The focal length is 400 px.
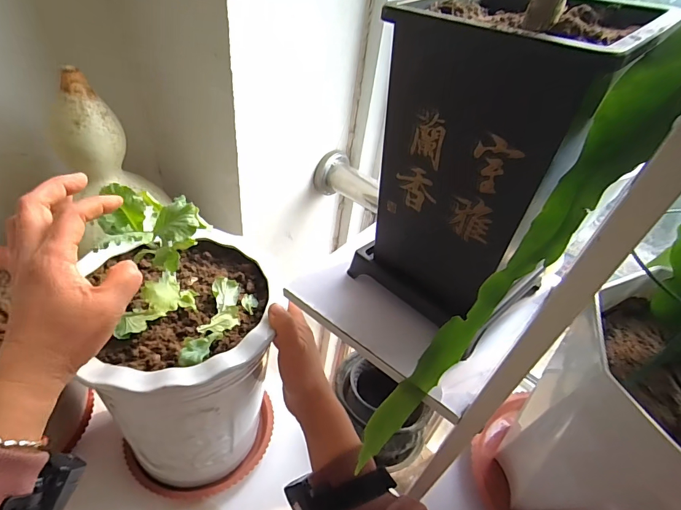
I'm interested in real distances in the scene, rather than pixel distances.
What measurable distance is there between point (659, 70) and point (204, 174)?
566 mm

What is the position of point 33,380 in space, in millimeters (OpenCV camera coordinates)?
(-193, 79, 237)

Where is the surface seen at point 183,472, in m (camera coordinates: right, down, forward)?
(-0.202, 0.280, 0.490)

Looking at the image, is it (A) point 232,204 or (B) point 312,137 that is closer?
(A) point 232,204

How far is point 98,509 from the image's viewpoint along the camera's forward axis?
0.482m

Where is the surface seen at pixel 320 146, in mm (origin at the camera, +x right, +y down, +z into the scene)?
(-36, -185, 685)

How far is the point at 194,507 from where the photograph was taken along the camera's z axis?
0.508 metres

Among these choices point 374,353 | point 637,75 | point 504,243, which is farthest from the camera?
point 374,353

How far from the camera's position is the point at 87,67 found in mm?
594

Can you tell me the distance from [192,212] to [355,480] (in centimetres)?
28.9

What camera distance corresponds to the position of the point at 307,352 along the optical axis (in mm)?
401

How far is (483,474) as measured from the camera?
0.465 metres

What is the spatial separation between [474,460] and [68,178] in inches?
19.99

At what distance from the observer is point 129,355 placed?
1.210 ft

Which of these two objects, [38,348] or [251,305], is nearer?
[38,348]

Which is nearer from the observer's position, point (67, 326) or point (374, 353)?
point (67, 326)

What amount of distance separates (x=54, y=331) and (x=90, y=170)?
327mm

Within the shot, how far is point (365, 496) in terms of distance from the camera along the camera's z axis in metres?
0.360

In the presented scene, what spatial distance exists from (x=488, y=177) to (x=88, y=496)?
60.0 cm

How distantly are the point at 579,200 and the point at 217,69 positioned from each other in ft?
1.422

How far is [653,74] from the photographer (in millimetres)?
222

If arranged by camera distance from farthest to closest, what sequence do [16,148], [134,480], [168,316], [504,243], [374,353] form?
1. [16,148]
2. [134,480]
3. [168,316]
4. [374,353]
5. [504,243]

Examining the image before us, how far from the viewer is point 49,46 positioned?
0.548 metres
